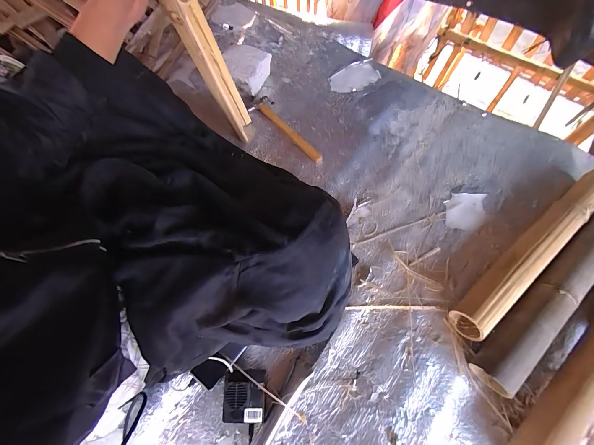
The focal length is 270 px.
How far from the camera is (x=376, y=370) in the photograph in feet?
1.676

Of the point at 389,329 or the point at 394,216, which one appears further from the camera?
the point at 394,216

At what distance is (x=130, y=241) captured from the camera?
392mm

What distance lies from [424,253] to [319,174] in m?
0.315

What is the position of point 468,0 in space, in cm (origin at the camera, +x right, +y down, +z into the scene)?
(63.4, -82.2, 98.9)

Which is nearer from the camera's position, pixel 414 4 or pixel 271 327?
pixel 271 327

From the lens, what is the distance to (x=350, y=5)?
122.0 cm

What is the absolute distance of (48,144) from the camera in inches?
15.14

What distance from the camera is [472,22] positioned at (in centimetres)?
111.3

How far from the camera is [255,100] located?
0.754 metres

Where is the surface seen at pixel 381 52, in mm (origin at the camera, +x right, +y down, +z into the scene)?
(398, -804, 1259)

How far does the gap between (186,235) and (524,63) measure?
4.903ft

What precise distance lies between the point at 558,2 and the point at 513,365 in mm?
1153

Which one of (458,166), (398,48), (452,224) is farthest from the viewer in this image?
(398,48)

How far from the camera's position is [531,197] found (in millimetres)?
640

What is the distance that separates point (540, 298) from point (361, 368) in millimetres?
364

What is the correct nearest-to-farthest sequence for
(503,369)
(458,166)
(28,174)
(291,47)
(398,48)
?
(28,174)
(503,369)
(458,166)
(291,47)
(398,48)

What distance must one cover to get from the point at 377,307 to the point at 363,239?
0.153 metres

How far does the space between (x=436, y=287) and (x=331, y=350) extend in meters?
0.255

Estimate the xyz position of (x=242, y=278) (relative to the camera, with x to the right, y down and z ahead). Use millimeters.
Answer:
(-75, 77, 367)

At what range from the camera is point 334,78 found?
2.689 ft

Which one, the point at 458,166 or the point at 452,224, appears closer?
the point at 452,224

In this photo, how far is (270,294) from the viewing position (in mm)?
365
